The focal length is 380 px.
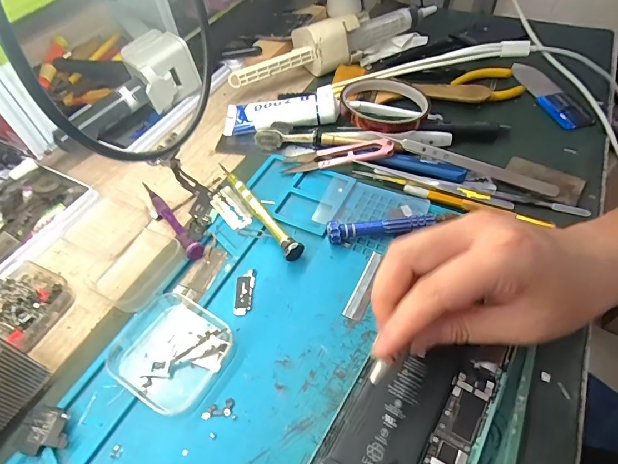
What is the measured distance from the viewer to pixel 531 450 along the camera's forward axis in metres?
0.21

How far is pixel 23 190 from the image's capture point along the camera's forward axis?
1.178 feet

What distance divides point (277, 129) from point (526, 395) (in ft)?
0.95

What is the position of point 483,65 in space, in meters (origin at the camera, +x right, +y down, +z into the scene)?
(0.185, -0.176, 0.407)

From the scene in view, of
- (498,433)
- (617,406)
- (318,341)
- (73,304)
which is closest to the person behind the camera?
(498,433)

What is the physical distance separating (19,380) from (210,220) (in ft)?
0.52

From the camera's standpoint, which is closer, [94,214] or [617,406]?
[94,214]

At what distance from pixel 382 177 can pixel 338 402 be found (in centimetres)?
19.0

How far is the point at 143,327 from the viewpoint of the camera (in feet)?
0.85

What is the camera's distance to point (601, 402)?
1.497ft

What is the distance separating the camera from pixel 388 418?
8.47 inches

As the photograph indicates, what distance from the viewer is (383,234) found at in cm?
29.6

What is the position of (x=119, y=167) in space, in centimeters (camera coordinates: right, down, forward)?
(-18.7, -6.4, 37.8)

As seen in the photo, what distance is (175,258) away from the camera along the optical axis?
287 mm

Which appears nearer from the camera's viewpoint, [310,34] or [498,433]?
[498,433]

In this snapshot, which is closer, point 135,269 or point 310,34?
point 135,269

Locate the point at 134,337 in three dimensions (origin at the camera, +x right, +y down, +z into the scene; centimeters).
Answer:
(-11.7, 7.1, 25.7)

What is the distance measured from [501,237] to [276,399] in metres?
0.16

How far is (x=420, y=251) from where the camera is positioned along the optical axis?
0.679 ft

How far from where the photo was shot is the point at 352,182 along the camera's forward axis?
1.090 ft

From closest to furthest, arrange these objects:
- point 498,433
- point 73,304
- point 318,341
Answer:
point 498,433
point 318,341
point 73,304

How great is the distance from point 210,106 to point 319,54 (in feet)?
0.45
